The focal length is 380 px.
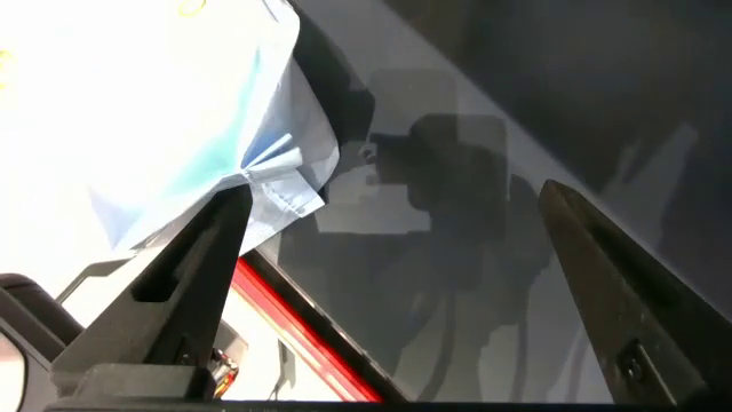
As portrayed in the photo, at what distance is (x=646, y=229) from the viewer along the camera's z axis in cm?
18.0

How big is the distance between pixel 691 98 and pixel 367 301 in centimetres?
19.6

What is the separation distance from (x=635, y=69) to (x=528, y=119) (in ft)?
0.212

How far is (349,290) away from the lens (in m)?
0.173

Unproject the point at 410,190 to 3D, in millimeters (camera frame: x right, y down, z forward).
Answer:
(23, -7, 181)

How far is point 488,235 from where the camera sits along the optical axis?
0.585 feet

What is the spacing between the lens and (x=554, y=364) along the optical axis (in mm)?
170

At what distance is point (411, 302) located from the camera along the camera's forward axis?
0.568 feet

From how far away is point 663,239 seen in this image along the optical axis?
179 mm

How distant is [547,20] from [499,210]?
10.6 centimetres

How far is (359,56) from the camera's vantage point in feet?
0.625

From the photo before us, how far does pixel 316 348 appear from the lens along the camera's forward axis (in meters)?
0.174

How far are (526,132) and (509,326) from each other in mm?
95

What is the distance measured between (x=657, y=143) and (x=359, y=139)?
15.1 cm

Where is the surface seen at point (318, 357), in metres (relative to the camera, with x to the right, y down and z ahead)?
(-0.020, 0.071, 0.173)

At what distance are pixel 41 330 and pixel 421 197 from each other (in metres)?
0.341

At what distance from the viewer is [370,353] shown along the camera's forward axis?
0.555 ft

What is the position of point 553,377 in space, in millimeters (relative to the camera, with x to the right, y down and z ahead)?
(88, 79, 169)

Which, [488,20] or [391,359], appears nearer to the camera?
[391,359]
